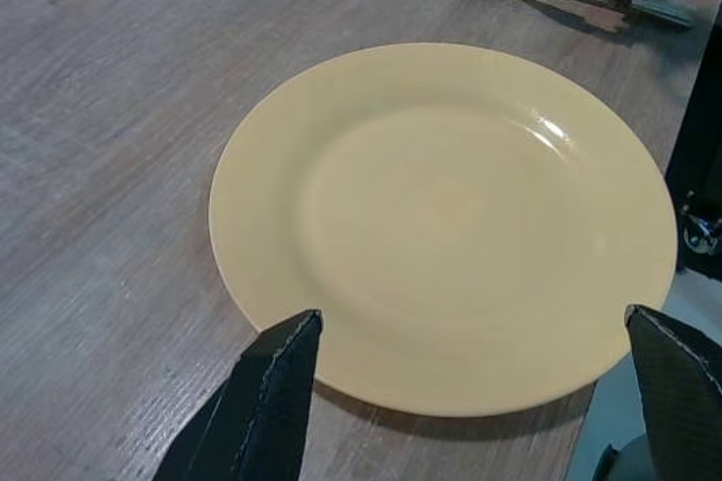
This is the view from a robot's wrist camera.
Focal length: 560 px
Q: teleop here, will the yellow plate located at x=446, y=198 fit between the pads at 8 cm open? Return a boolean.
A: False
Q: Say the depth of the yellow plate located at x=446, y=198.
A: 26.0 cm
